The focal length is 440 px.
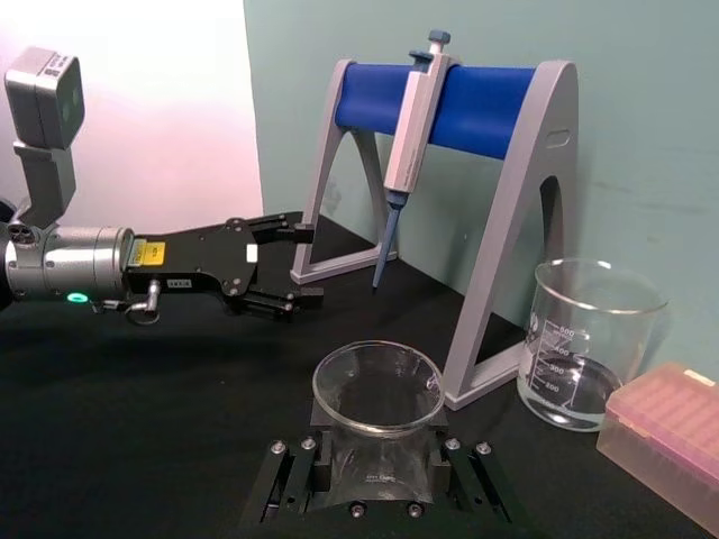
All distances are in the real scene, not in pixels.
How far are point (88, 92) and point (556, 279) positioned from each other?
922 mm

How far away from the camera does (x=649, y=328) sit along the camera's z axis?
1.034 ft

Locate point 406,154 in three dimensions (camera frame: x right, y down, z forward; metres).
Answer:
(0.043, -0.102, 0.389)

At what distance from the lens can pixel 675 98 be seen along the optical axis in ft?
1.059

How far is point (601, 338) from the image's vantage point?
315mm

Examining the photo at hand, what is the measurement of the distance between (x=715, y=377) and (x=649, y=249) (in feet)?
0.361

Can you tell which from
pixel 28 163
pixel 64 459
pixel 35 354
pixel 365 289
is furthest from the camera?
pixel 365 289

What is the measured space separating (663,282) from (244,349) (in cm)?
38.2

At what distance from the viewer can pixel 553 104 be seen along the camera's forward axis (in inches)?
11.95

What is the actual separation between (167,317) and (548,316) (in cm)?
39.8

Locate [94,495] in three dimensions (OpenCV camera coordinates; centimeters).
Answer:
(-17.7, 15.3, 29.6)

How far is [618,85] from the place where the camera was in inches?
13.96

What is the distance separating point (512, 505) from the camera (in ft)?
0.427

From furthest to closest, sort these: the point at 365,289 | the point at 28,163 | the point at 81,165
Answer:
the point at 81,165
the point at 365,289
the point at 28,163

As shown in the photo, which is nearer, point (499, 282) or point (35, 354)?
point (499, 282)

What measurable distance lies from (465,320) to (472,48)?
29.8 cm

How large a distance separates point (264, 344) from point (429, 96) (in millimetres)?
286

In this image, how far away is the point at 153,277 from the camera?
329 millimetres

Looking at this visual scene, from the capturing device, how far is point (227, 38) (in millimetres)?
938

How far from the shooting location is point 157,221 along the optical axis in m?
1.025

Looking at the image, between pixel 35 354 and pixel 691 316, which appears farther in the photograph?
pixel 35 354

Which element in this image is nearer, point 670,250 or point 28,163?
point 28,163

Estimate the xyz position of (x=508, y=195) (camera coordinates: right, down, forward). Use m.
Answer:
(0.112, -0.055, 0.327)
